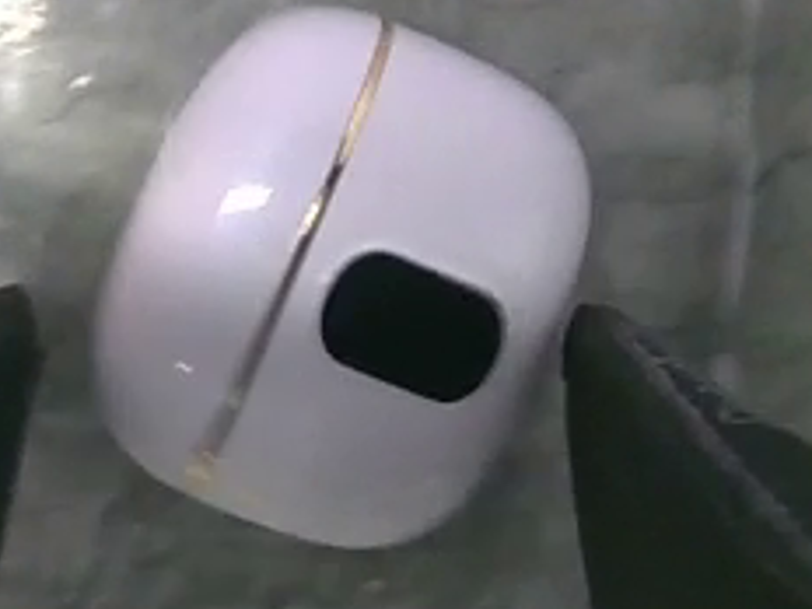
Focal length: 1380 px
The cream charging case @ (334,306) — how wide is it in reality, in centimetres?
4.3
